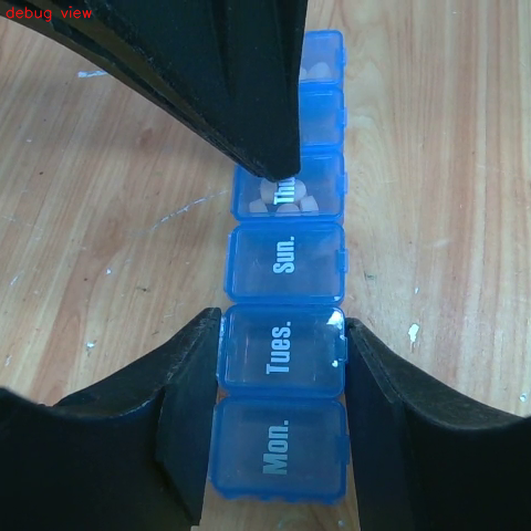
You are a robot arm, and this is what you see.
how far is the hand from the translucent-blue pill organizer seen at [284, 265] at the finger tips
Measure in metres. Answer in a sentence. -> I estimate 0.022 m.
